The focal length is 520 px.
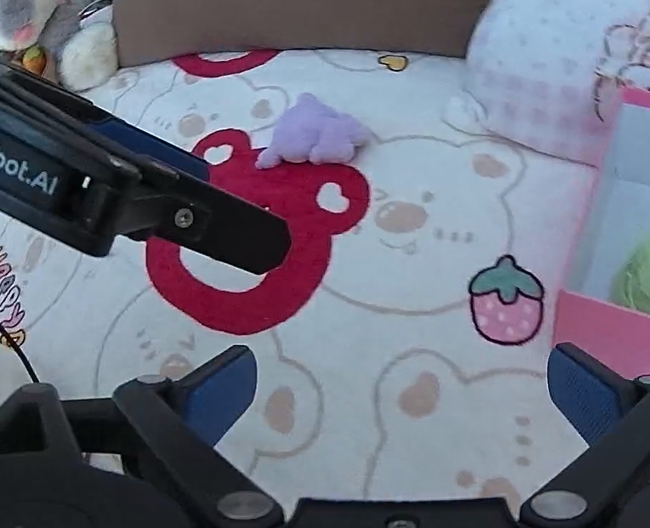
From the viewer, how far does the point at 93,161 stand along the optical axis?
0.101 meters

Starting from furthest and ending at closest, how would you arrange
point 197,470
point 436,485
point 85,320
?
1. point 85,320
2. point 436,485
3. point 197,470

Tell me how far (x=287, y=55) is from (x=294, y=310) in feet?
1.250

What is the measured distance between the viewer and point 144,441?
7.3 cm

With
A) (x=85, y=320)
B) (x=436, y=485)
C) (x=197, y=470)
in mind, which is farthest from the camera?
(x=85, y=320)

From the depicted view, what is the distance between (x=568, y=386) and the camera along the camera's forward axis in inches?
4.39

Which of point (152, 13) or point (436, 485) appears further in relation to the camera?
point (152, 13)

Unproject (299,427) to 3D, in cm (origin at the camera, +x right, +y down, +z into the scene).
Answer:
(-2.1, 12.3, 38.8)

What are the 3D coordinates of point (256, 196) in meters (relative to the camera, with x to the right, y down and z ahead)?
(-0.071, -0.068, 0.541)

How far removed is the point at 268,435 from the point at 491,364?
0.177 meters

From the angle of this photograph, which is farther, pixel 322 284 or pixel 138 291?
pixel 138 291

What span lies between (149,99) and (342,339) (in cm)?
49.3

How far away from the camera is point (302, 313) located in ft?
1.485

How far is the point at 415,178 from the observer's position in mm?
503

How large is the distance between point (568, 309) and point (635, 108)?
0.651 feet

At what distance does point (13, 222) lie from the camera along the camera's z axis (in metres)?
0.638

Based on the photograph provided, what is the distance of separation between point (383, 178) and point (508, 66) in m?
0.165

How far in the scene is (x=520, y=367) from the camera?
36.8 centimetres

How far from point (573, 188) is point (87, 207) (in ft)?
1.440

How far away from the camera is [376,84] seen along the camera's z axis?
0.590m

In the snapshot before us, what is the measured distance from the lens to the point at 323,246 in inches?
19.23

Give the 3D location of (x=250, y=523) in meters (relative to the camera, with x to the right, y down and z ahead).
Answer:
(-0.010, 0.031, 0.057)

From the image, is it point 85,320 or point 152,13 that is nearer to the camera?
point 85,320
